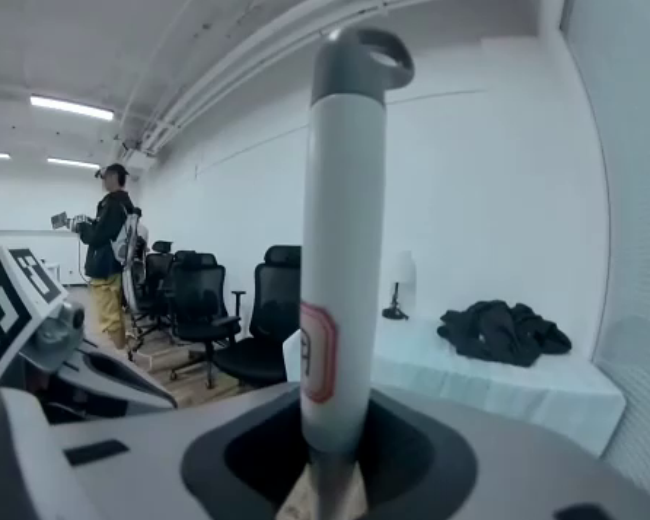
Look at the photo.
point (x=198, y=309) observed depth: 71.5 inches
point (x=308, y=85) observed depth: 60.6 inches
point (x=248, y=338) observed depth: 59.2 inches
